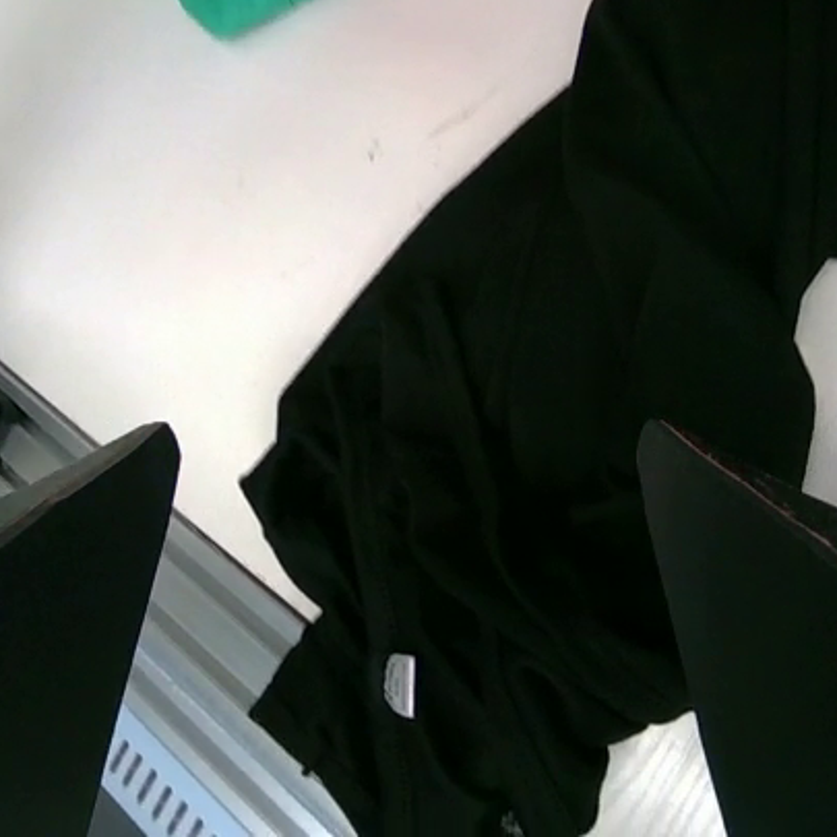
1. Of two statements, 'the black garment located at (761, 118) is left of the centre' and 'the black garment located at (761, 118) is right of the centre', which is true, the first or the second?
the second
2. Which side edge of the image is the black garment located at (761, 118) not close to, right or left?
left
